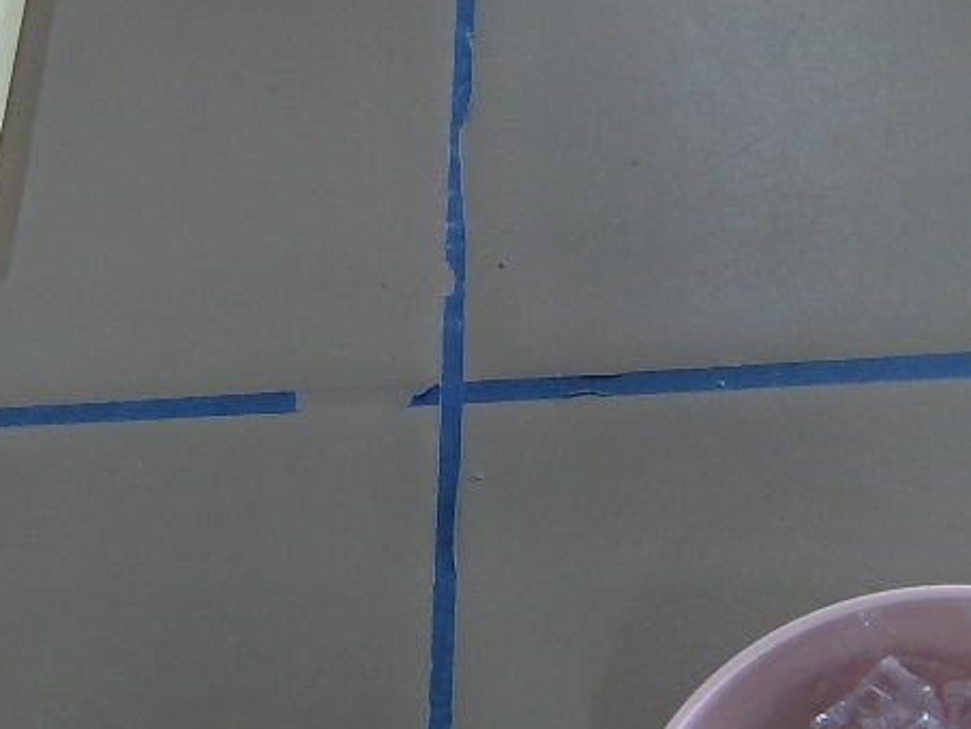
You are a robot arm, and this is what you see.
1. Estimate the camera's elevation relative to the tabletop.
The camera is at 16 in.
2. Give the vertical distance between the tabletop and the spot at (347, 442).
Its height is 0 in.
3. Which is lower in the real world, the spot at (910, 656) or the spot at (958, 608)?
The spot at (910, 656) is lower.
